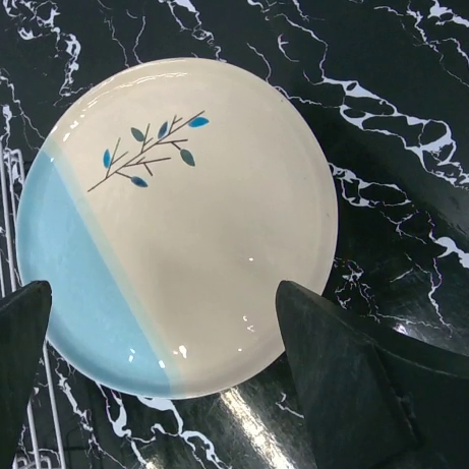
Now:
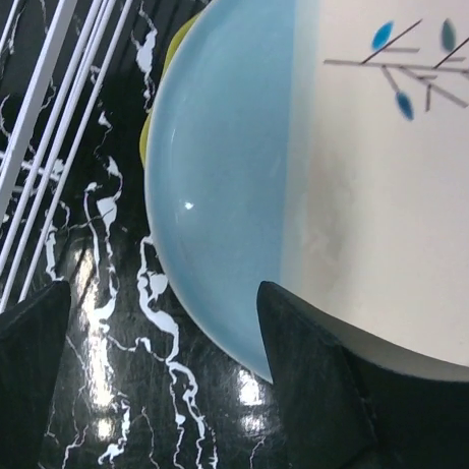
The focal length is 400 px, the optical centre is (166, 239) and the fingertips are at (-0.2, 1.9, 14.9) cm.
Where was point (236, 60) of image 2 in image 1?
[50, 220]
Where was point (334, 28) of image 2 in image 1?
[83, 171]
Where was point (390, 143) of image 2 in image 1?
[147, 205]
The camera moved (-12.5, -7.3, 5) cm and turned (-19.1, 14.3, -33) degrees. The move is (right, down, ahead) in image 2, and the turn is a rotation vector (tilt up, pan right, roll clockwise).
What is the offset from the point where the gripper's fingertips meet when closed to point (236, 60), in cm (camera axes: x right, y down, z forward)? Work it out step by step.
In image 1: (50, 220)
Lens distortion: small
With the camera's turn undone = (50, 220) rotated by (19.1, -14.3, 33) degrees = (-4, -34)
Disparity in x = -4 - 236 = -240 px
Pixels from centre = -4 - 166 = -170 px
Depth = (focal length · move right - pixels from centre · move ahead) / disparity = (400 · (-12.5) - (-170) · 5) / (-240) = (-5000 - (-850)) / (-240) = -4150 / (-240) = 17.3 cm
Right of the camera = (x - centre x) · depth / focal length = (236 - 166) · 17.3 / 400 = 3.0 cm
Down from the camera = (y - centre y) · depth / focal length = (60 - 239) · 17.3 / 400 = -7.7 cm
From the fingertips = (right, down, depth) - fingertips = (3.0, -7.7, 17.3) - (-0.2, 1.9, 14.9) = (3.2, -9.6, 2.4) cm
If I closed now, would that point be between the fingertips? no
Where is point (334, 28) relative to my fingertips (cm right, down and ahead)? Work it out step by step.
In image 1: (83, 171)
Lens distortion: small
With the camera's turn undone = (83, 171) rotated by (19.1, -14.3, 33) degrees = (63, -62)
Disparity in x = 63 - 334 = -271 px
Pixels from centre = 63 - 166 = -103 px
Depth = (focal length · move right - pixels from centre · move ahead) / disparity = (400 · (-12.5) - (-103) · 5) / (-271) = (-5000 - (-515)) / (-271) = -4485 / (-271) = 16.5 cm
Right of the camera = (x - centre x) · depth / focal length = (334 - 166) · 16.5 / 400 = 6.9 cm
Down from the camera = (y - centre y) · depth / focal length = (28 - 239) · 16.5 / 400 = -8.7 cm
From the fingertips = (right, down, depth) - fingertips = (6.9, -8.7, 16.5) - (-0.2, 1.9, 14.9) = (7.1, -10.6, 1.6) cm
If I closed now, would that point be between the fingertips? no
